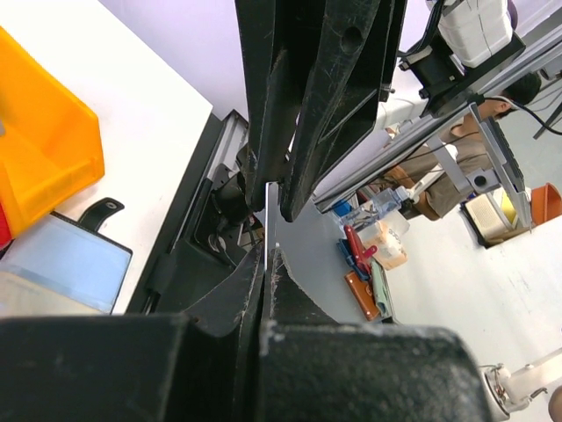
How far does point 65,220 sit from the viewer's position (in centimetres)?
33.1

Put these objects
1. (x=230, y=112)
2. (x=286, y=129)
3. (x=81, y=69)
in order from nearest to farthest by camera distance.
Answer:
(x=286, y=129), (x=81, y=69), (x=230, y=112)

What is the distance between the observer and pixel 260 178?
159mm

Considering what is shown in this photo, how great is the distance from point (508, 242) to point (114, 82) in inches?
104.64

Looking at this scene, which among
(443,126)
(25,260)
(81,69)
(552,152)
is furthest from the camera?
(552,152)

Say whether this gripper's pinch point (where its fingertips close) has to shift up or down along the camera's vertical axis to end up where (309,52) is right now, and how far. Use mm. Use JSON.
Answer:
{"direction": "up", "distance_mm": 91}

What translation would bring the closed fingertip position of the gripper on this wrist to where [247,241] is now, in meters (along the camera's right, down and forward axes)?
(-0.046, 0.025, 0.407)

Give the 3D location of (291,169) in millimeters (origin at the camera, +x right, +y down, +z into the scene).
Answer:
(6, -20, 153)

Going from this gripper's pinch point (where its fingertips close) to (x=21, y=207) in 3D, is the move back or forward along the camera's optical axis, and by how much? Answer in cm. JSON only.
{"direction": "forward", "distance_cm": 11.3}

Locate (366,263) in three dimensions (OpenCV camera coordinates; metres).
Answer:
(0.201, 0.111, 0.793)

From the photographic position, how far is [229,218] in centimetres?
51.7

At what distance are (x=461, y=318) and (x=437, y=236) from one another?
0.67 metres

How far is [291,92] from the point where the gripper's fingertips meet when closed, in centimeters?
7.8

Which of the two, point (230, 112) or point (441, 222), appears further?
point (441, 222)

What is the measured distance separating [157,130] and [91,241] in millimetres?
243

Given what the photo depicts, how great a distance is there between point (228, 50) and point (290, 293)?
68.7 centimetres

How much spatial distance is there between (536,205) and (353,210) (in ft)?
7.16

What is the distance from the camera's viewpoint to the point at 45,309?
27.3cm

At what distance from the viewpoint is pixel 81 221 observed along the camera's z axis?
0.34m

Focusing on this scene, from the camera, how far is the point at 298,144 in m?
0.15

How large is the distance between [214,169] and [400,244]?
0.59 meters

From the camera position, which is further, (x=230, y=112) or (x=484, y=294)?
(x=484, y=294)

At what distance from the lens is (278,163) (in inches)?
6.83

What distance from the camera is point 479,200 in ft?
8.65

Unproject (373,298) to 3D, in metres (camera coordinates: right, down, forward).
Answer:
(0.210, 0.185, 0.766)

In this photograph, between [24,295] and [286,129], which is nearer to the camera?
[286,129]

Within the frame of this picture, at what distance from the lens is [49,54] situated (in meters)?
0.44
